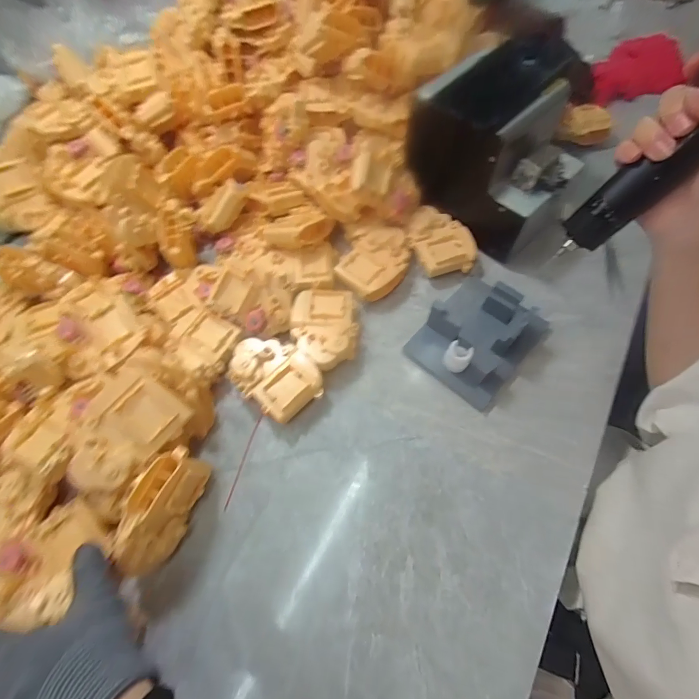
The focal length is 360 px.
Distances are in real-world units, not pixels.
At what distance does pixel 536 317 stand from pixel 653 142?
203mm

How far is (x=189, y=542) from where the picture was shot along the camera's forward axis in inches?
13.39

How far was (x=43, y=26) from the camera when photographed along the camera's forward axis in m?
0.613

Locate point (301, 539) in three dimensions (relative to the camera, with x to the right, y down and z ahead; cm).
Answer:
(-4.4, 17.8, 33.3)

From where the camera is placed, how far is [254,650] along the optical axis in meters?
0.298

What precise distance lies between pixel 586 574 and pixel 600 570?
0.026 meters

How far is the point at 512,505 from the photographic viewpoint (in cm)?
33.5

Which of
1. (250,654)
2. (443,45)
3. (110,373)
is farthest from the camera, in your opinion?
(443,45)

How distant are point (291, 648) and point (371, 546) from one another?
0.334ft

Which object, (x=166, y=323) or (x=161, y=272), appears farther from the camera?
(x=161, y=272)

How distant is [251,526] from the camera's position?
34.3cm

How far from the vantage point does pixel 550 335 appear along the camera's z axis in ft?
1.346

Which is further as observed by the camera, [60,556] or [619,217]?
[60,556]

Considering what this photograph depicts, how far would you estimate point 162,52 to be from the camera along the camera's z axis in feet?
1.876

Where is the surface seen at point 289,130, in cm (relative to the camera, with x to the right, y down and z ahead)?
(-7.7, -28.2, 45.8)

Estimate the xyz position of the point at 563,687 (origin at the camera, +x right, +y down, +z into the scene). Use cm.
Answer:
(18.9, 29.8, 31.4)

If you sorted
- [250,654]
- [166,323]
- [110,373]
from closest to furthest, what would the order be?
[250,654] < [110,373] < [166,323]

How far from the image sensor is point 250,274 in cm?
40.2

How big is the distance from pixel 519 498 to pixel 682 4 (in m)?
1.024

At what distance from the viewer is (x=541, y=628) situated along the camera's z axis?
297mm

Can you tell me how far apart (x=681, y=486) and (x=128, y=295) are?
1.812 ft

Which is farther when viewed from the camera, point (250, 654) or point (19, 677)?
point (250, 654)

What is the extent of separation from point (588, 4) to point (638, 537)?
928 mm
